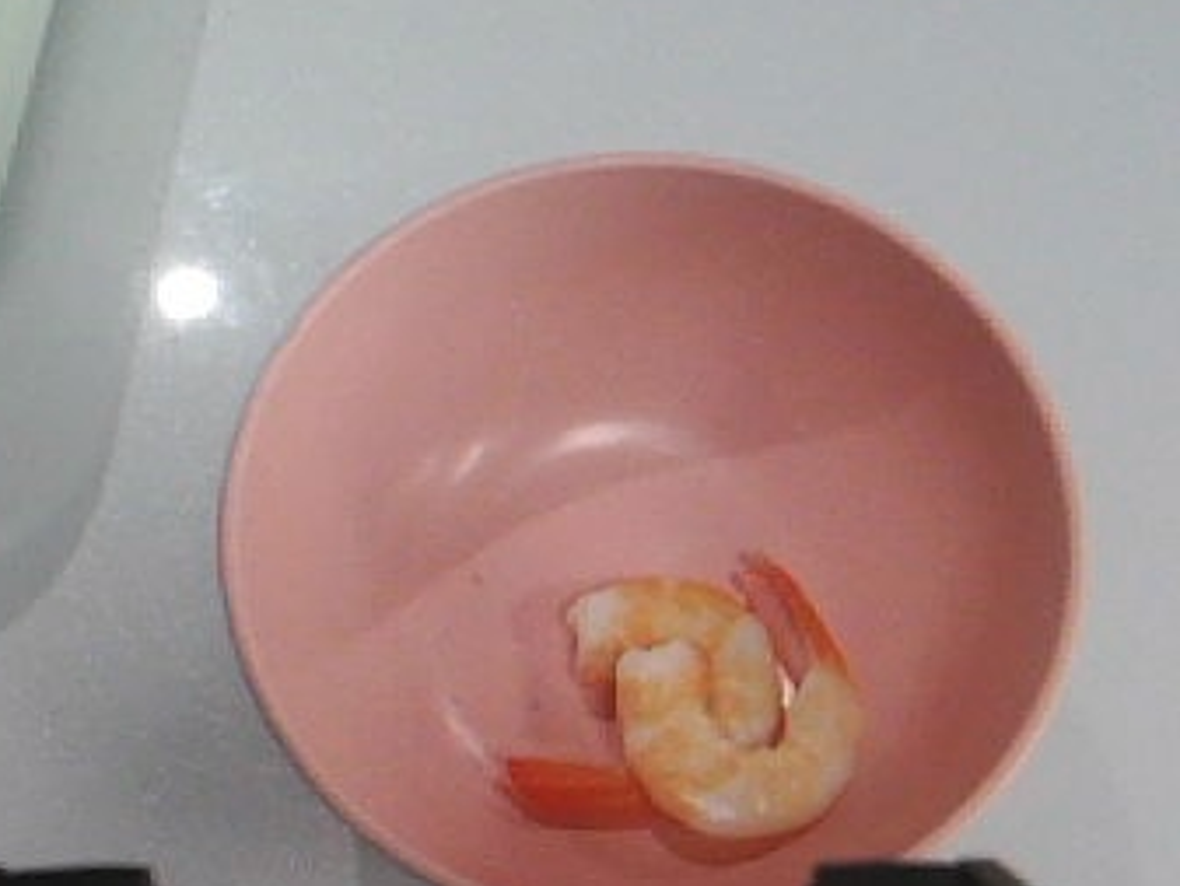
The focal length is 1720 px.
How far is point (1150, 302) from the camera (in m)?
0.35
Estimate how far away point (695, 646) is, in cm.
30.6
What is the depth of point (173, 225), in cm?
36.8
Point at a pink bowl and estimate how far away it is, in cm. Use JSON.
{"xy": [607, 369], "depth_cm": 32.1}
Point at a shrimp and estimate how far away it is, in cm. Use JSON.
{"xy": [730, 765], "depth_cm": 29.3}
